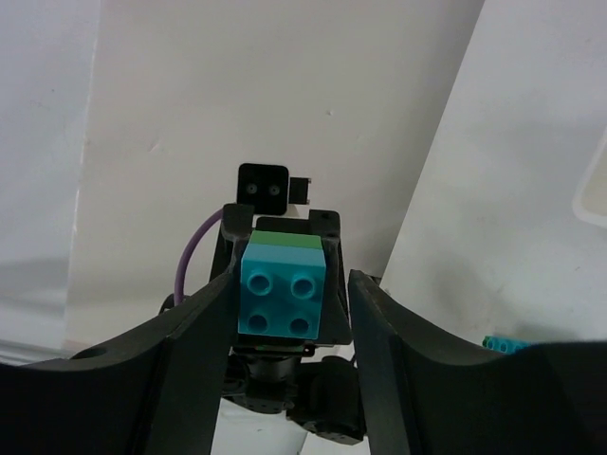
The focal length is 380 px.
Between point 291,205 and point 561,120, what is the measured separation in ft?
0.852

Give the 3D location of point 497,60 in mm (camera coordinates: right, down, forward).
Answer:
(242, -215, 468)

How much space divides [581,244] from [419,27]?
0.469 meters

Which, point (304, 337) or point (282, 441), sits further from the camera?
point (282, 441)

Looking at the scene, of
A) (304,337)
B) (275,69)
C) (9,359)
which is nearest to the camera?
(304,337)

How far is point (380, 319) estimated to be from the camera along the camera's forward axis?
0.092 metres

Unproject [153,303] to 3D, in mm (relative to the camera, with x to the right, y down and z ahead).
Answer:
(-292, 141, 717)

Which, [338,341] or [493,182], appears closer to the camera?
[338,341]

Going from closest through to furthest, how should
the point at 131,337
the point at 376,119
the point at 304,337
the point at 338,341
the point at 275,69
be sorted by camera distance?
the point at 131,337
the point at 304,337
the point at 338,341
the point at 275,69
the point at 376,119

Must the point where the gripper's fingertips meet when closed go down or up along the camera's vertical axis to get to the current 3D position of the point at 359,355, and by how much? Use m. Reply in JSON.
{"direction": "down", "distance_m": 0.019}

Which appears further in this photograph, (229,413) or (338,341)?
(229,413)

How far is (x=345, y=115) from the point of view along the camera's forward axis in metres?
0.644

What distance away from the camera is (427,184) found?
584mm

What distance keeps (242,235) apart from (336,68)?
48.0 cm

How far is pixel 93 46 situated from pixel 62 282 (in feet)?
1.479

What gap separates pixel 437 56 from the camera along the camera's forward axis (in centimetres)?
62.4

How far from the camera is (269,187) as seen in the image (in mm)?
304

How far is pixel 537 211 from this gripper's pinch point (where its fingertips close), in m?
0.293

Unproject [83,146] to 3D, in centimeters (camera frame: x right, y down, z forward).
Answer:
(-36.4, -13.8, 61.1)

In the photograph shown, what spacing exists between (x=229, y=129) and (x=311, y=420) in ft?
1.507

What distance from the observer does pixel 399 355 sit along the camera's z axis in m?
0.069

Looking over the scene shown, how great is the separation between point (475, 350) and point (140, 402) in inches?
2.39

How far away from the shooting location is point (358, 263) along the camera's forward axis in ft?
2.437

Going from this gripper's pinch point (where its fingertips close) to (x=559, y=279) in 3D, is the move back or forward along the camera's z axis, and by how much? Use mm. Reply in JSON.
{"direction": "forward", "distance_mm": 152}

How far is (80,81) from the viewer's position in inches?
24.76

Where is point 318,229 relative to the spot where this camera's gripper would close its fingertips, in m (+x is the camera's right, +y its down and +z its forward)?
(0.014, -0.019, 0.103)

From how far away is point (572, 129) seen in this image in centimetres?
32.3
